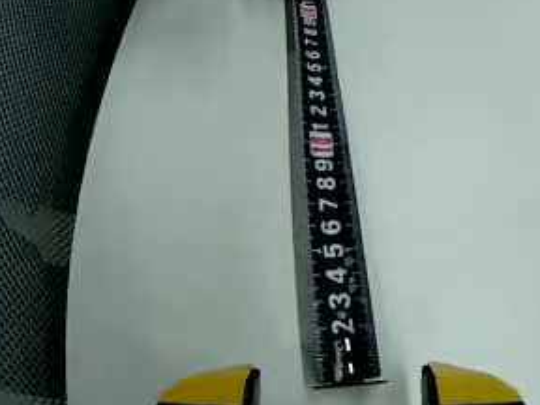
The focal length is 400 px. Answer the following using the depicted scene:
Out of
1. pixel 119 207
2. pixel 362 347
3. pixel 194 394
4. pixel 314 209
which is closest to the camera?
pixel 194 394

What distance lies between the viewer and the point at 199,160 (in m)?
0.19

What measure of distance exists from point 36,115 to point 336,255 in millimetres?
201

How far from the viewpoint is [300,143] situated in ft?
0.58

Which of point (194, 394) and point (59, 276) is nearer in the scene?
point (194, 394)

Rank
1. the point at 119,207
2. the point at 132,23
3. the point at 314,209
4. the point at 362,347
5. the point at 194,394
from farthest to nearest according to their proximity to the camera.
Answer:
the point at 132,23, the point at 119,207, the point at 314,209, the point at 362,347, the point at 194,394

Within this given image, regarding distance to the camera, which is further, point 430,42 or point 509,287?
point 430,42

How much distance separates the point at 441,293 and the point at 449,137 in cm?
7.8

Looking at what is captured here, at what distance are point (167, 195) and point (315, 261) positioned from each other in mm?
82

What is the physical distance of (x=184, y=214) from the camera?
18.2cm

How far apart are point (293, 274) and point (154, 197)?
0.08 metres

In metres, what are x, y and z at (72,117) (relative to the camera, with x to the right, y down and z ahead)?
(-0.137, -0.055, 0.243)

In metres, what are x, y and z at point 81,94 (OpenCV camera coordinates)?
(-0.137, -0.073, 0.253)

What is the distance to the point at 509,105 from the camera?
180 millimetres

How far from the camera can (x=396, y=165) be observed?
0.18 m

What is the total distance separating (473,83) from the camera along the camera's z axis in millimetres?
190

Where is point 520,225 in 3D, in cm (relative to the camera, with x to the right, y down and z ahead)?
(11.2, 1.2, 15.3)

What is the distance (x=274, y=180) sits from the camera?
18.2cm

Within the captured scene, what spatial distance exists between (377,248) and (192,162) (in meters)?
0.10

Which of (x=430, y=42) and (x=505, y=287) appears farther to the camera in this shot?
(x=430, y=42)

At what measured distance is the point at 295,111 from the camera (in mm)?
189

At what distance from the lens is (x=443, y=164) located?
0.565 feet

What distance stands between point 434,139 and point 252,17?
5.54 inches
